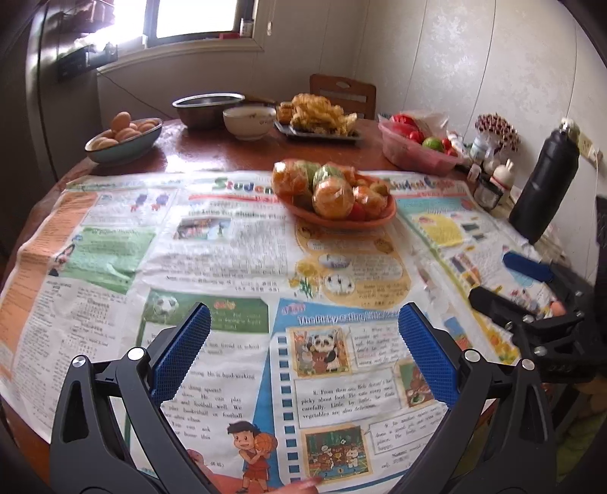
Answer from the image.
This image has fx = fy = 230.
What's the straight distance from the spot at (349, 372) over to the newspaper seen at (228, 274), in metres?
approximately 0.129 metres

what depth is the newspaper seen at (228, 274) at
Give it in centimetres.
approximately 19.7 centimetres

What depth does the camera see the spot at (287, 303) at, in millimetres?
approximately 186 millimetres

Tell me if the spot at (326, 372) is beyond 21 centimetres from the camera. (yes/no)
no

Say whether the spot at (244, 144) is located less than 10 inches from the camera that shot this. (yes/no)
no

